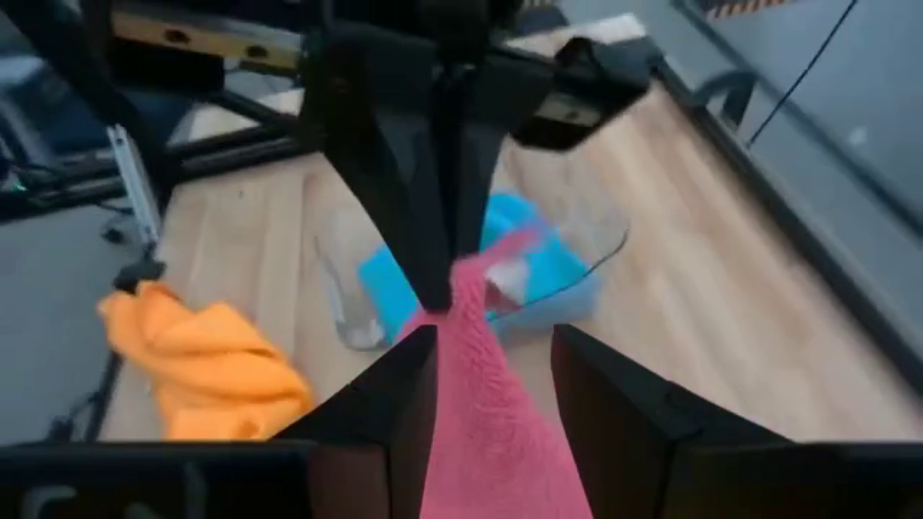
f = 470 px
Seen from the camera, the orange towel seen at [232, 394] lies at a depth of 44 centimeters.
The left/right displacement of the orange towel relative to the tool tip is 22 centimeters left.
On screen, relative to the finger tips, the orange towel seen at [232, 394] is lower.
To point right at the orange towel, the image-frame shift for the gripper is down.
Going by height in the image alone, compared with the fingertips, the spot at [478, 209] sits higher.
